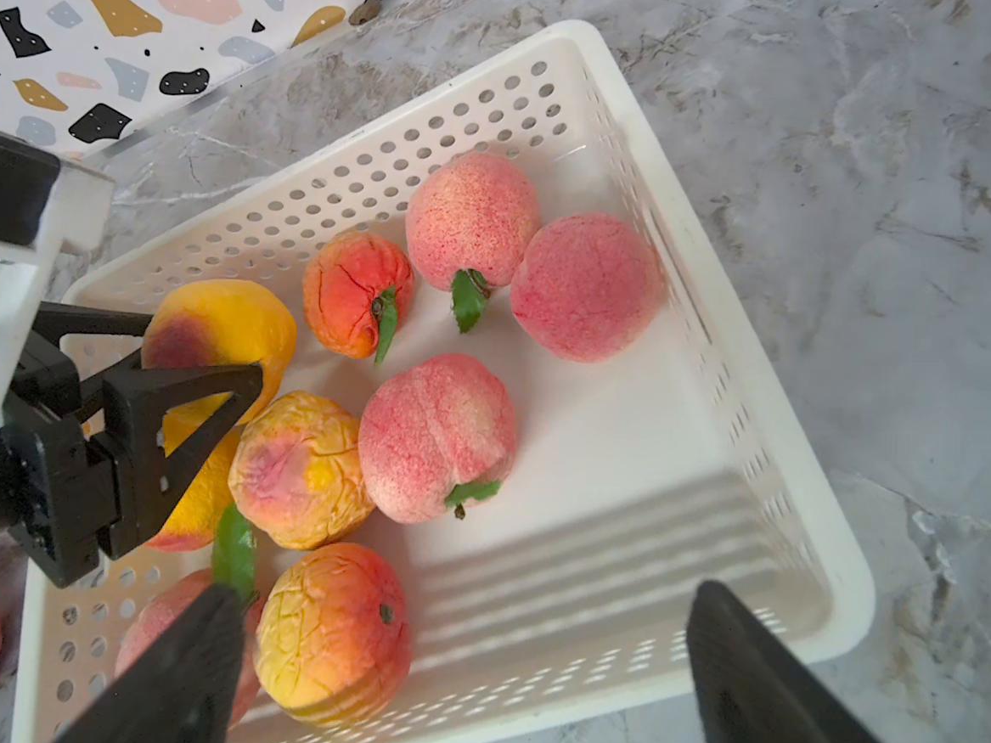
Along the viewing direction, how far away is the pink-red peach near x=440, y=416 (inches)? Approx. 9.7 in.
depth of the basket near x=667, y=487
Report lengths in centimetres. Approx. 26.3 cm.
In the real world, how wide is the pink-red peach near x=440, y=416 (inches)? Approx. 2.8 in.
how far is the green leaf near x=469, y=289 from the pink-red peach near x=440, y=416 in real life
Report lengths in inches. Approx. 3.0 in.
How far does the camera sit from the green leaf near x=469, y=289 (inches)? Approx. 11.9 in.
